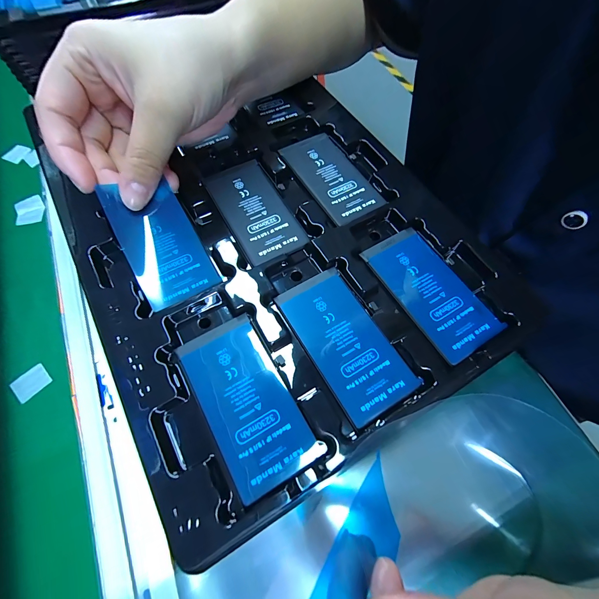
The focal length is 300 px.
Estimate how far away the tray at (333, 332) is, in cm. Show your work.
Edges: (30, 105), (185, 572)
Physical span ≈ 31.4 cm
Span in pixels = √((185 − 30)² + (572 − 105)²) = 492 px
Depth = focal length × physical span / span in pixels = 300 × 31.4 / 492 = 19.1 cm
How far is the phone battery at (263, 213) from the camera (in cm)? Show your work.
Edges: (230, 168), (283, 255)
Physical span ≈ 7.0 cm
Span in pixels = √((283 − 230)² + (255 − 168)²) = 102 px
Depth = focal length × physical span / span in pixels = 300 × 7.0 / 102 = 20.6 cm
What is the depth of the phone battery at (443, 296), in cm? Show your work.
Edges: (389, 237), (479, 348)
Physical span ≈ 8.8 cm
Span in pixels = √((479 − 389)² + (348 − 237)²) = 143 px
Depth = focal length × physical span / span in pixels = 300 × 8.8 / 143 = 18.5 cm
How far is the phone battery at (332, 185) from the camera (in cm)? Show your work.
Edges: (301, 140), (364, 216)
Physical span ≈ 7.3 cm
Span in pixels = √((364 − 301)² + (216 − 140)²) = 99 px
Depth = focal length × physical span / span in pixels = 300 × 7.3 / 99 = 22.1 cm
